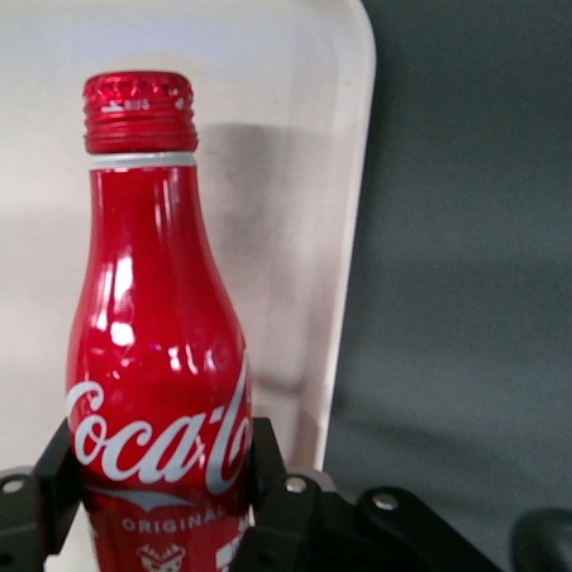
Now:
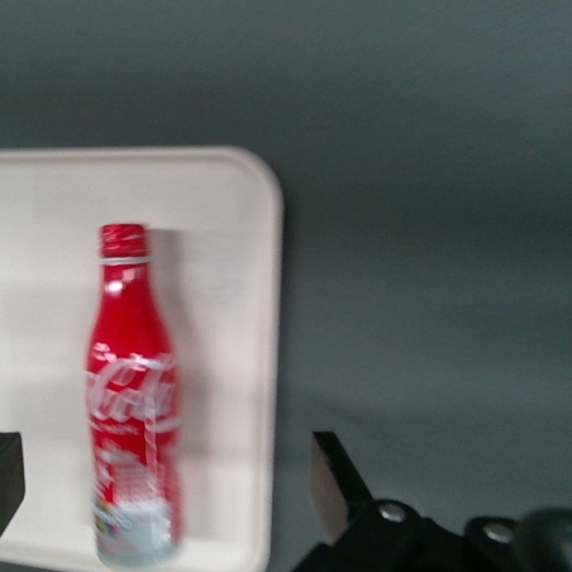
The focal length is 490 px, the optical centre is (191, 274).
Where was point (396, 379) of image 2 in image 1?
[570, 389]
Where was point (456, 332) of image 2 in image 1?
out of view
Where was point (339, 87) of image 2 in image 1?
out of view
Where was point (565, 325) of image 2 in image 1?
out of view
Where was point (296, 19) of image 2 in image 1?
out of view
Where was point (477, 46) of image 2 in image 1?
out of view
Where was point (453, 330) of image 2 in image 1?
out of view
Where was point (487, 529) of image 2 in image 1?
on the gripper
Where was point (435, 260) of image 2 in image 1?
out of view
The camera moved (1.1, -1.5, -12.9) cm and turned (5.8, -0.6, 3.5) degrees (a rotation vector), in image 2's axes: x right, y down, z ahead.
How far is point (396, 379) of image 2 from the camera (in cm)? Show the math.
Match in image 1: (570, 389)
Lens distortion: small
Without the rotation = (570, 389) rotated by (-5.8, 0.6, -3.5) degrees = (597, 419)
Shift in x = 597 - 396 = 201 px
Pixels from centre = 597 - 191 = 406 px
Depth = (focal length * move right - pixels from centre * move ahead) / shift = (490 * 1.1 - 406 * (-12.9)) / 201 = (539 - (-5237.4)) / 201 = 5776.4 / 201 = 28.7 cm
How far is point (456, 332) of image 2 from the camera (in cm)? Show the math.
Match in image 1: out of view, so can't triangulate
Depth ≈ 27.9 cm
